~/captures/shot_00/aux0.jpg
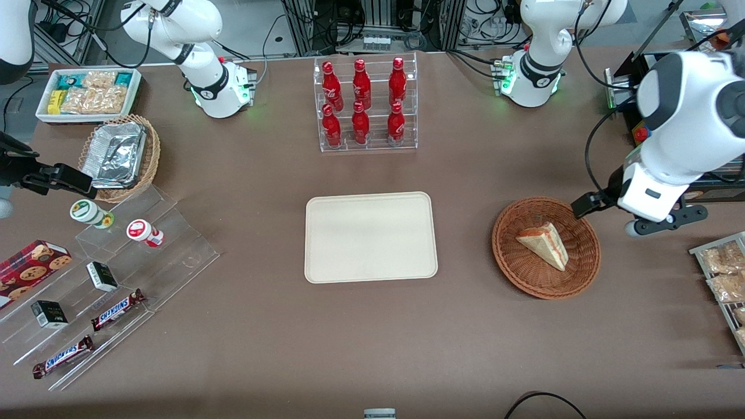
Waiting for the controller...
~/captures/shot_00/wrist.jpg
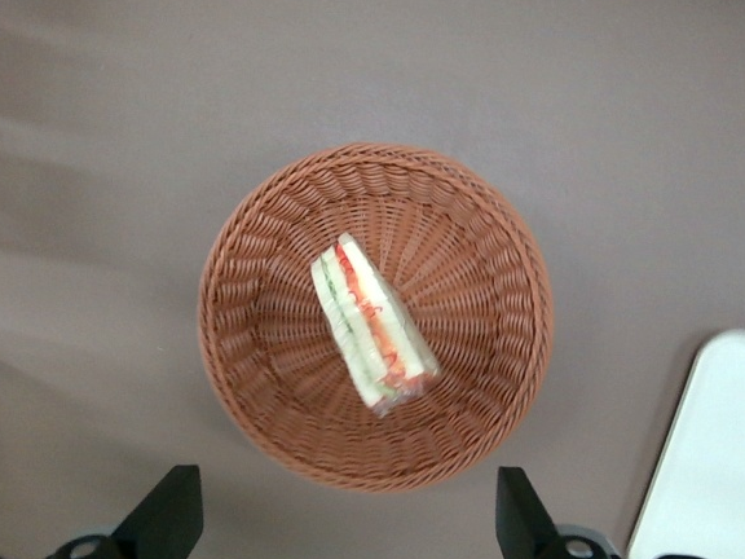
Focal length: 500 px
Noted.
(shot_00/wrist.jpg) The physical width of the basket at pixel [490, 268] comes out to 289 mm.
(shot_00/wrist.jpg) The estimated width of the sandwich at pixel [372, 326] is 56 mm.
